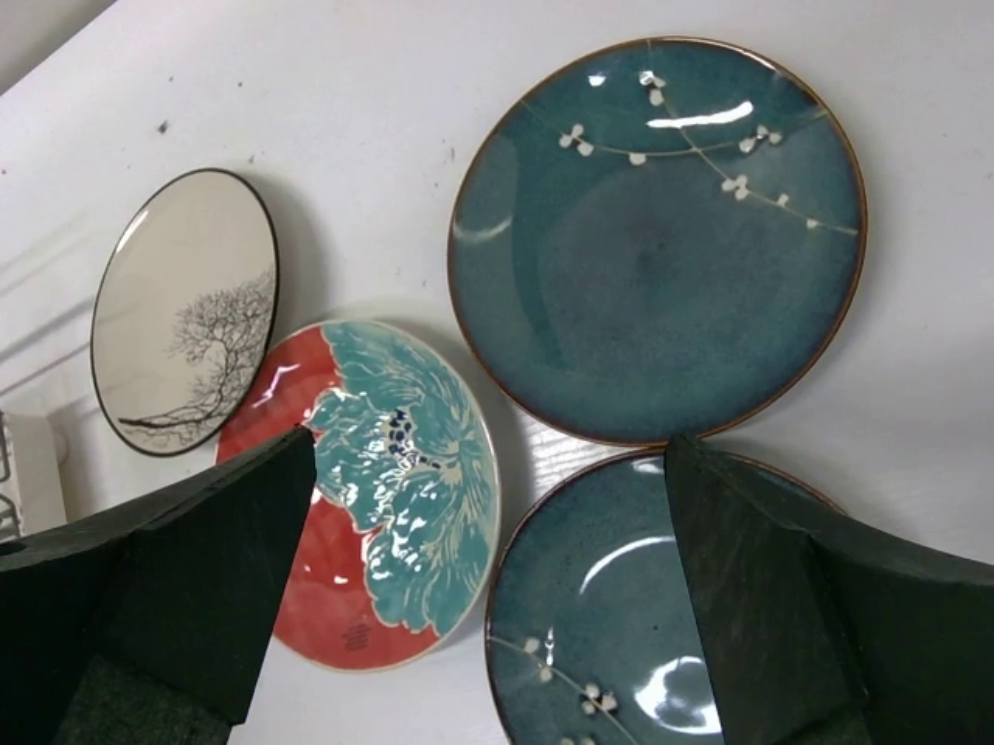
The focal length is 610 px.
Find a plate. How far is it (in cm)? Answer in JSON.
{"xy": [657, 236], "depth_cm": 33.0}
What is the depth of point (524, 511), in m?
0.36
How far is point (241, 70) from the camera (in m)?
0.47
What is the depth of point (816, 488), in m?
0.30
